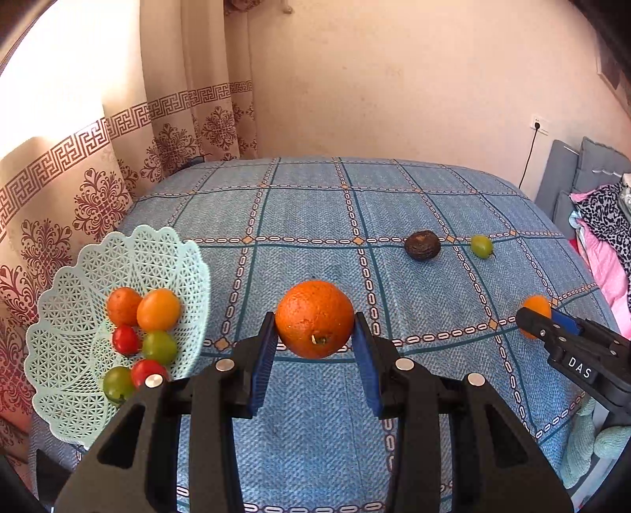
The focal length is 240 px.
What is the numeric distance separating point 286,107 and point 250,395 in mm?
1090

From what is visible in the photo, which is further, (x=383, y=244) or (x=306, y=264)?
(x=383, y=244)

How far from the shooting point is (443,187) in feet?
1.26

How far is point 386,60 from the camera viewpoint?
28.79 inches

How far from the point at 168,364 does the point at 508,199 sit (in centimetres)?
56.4

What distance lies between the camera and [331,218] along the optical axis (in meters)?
0.30

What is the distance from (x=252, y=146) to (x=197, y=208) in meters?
0.80

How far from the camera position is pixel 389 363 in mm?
78

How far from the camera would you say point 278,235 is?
27.3 centimetres

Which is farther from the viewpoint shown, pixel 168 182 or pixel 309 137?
pixel 309 137

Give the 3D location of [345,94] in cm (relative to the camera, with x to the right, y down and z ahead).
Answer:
(13.7, -69.3, 85.4)

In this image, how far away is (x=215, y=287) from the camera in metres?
0.22

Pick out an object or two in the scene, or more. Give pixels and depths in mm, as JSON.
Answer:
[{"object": "pink wall", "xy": [394, 79], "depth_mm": 786}, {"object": "blue checked cloth", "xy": [316, 205], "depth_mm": 322}, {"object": "pale green lattice basket", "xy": [130, 249], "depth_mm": 205}]

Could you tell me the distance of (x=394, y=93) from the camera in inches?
32.65

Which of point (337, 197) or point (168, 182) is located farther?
point (168, 182)

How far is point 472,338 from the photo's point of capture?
0.584 feet

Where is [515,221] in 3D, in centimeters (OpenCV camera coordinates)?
(33.2, -6.1, 29.4)

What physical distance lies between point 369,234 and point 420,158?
96.9 cm
